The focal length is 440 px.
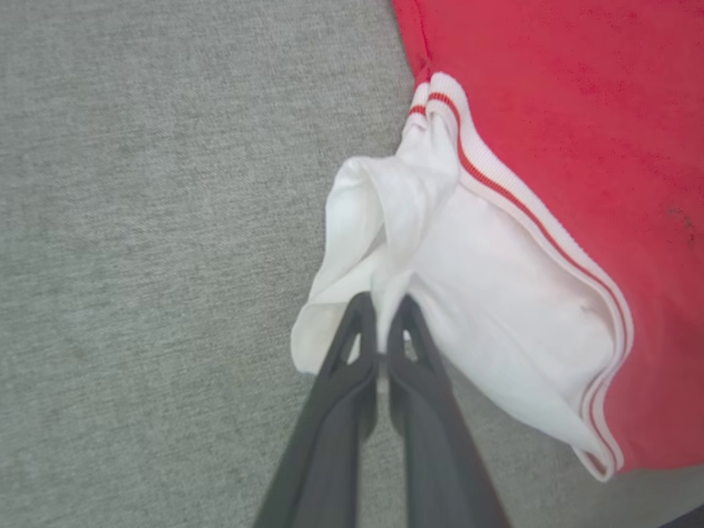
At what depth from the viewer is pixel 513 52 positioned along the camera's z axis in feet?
0.587

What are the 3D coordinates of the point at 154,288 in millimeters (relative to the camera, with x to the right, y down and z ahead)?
(-62, 8, 147)

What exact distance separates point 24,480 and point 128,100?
0.406ft

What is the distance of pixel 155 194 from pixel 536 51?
0.528 feet

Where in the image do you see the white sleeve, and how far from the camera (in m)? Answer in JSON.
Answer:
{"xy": [458, 268], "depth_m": 0.148}

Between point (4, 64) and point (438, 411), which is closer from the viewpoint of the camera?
point (438, 411)

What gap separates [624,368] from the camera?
0.149 m

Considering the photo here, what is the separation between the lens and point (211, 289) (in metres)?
0.148

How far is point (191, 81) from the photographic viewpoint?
0.162 metres

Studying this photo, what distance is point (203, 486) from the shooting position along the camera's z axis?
0.139m

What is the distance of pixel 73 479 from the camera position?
0.136 meters

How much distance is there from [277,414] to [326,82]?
0.119m

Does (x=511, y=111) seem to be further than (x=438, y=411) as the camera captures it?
Yes

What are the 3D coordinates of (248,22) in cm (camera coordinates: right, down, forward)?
(-3.8, -9.0, 17.0)

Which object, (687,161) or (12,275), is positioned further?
(687,161)

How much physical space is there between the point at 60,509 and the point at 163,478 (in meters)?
0.030

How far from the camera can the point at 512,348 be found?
0.451 feet

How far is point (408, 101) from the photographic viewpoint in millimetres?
168
